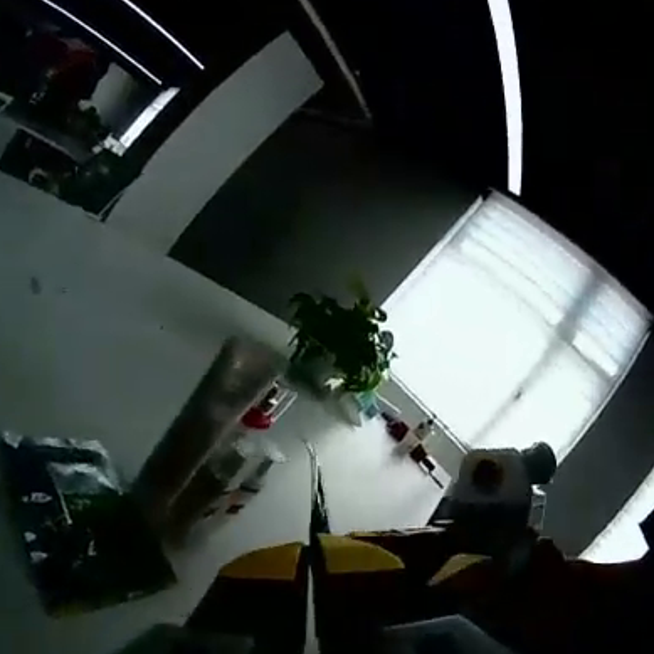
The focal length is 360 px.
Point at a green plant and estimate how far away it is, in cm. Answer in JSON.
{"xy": [340, 333], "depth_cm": 107.1}
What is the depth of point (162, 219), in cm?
263.1
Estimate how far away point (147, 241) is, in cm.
268.2
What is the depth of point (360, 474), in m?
0.796
